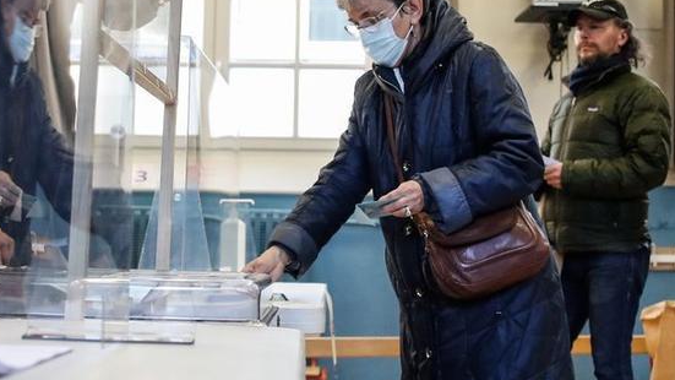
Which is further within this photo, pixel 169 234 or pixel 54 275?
pixel 169 234

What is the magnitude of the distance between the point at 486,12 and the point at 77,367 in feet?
12.3

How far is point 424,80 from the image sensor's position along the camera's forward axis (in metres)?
1.49

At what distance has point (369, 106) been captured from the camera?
5.27ft

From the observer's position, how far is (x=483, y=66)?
147 centimetres

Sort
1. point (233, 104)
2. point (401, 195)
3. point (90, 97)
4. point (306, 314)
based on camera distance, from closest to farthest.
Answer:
point (90, 97), point (401, 195), point (306, 314), point (233, 104)

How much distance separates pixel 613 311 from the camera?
2422mm

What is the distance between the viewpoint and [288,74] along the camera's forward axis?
4379 millimetres

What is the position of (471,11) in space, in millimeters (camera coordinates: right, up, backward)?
(591, 792, -4160)

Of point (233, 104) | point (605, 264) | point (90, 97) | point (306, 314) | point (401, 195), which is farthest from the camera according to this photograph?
point (233, 104)

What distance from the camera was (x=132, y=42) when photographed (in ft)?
3.69

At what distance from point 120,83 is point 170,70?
1.34 feet

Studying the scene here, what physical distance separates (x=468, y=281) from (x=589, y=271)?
3.90ft

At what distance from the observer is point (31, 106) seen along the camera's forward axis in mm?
995

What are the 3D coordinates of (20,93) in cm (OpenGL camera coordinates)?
(-34, 10, -98)

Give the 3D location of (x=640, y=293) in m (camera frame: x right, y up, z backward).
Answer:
(0.80, -0.27, -2.50)

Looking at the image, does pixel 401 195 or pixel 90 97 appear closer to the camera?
pixel 90 97

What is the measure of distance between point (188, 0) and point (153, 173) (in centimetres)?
286

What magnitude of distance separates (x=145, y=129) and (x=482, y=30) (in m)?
2.90

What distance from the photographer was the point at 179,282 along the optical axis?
3.79ft

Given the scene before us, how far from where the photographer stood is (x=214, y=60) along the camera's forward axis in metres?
4.25

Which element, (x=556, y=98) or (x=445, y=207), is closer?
(x=445, y=207)

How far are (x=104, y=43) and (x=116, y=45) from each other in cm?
6
